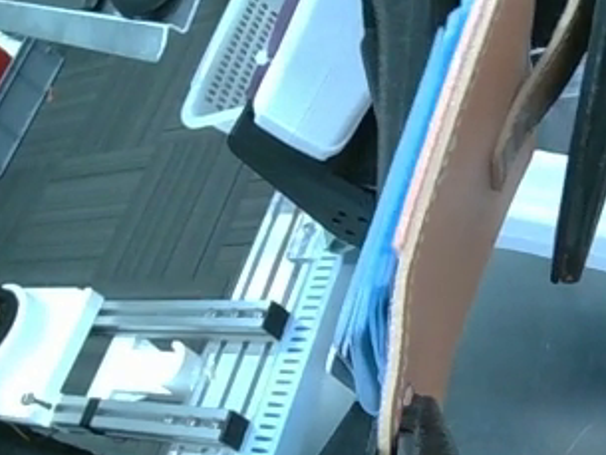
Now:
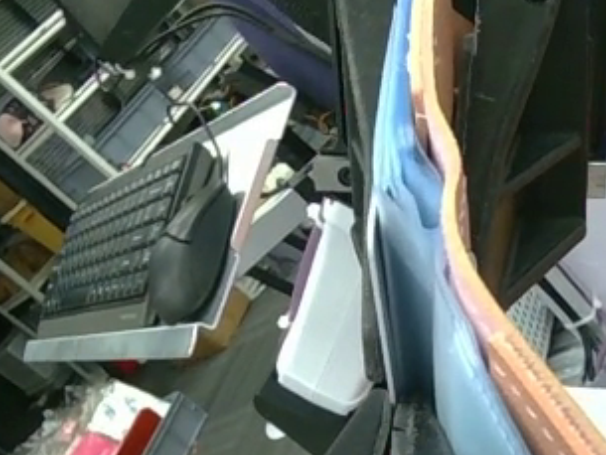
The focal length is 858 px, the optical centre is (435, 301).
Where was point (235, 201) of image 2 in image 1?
out of view
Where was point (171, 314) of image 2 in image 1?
[129, 5]
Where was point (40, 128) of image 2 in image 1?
out of view
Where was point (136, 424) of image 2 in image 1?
out of view
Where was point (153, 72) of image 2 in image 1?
out of view
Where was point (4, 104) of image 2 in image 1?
out of view
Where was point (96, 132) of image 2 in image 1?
out of view
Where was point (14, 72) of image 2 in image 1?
out of view
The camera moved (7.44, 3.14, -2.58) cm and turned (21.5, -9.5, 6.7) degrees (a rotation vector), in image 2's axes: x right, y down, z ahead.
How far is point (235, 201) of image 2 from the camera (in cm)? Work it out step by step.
Same point in image 1: out of view, so can't triangulate
Depth by eye ~ 57.1 cm
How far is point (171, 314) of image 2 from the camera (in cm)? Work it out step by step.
Same point in image 1: (129, 5)
Lens distortion: small
With the camera's turn undone = (129, 5) rotated by (-21.5, 9.5, -6.7) degrees = (282, 369)
Disparity in x = 282 - 171 = 111 px
Pixels from centre = 282 - 435 = -153 px
Depth = (focal length * move right - pixels from centre * move ahead) / disparity = (858 * 7.44 - (-153) * (-2.58)) / 111 = (6383.52 - 394.74) / 111 = 5988.78 / 111 = 54.0 cm
